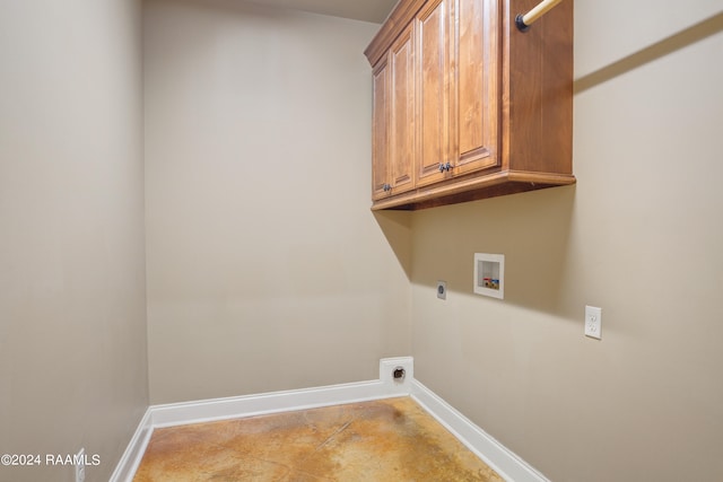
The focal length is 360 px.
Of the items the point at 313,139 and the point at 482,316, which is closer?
the point at 482,316

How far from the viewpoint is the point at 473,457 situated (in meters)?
1.96

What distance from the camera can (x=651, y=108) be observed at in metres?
1.18

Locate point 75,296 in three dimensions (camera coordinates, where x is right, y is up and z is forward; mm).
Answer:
(-1030, -199, 1280)

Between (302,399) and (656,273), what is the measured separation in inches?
87.2

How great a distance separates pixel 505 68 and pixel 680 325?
40.9 inches

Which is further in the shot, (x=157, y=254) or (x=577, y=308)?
(x=157, y=254)

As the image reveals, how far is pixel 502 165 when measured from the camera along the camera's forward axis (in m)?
1.35

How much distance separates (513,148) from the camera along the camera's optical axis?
1.33 m

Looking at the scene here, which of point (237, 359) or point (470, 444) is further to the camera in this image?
point (237, 359)

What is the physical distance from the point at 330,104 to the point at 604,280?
82.1 inches

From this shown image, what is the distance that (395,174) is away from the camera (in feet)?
7.34

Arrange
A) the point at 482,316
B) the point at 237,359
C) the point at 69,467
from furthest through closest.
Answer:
the point at 237,359 → the point at 482,316 → the point at 69,467

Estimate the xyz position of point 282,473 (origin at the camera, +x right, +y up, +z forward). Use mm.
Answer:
(-405, -1201, 1836)

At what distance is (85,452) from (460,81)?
2095mm

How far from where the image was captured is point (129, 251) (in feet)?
6.39

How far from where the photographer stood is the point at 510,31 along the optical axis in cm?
133

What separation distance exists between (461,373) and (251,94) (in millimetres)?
2303

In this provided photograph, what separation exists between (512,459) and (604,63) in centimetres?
179

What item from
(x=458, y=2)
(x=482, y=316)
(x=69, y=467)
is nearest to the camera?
(x=69, y=467)

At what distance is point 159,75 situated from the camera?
229 centimetres

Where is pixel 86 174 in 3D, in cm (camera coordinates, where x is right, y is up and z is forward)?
(-108, 26, 139)

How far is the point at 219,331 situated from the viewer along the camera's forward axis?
2.43 metres
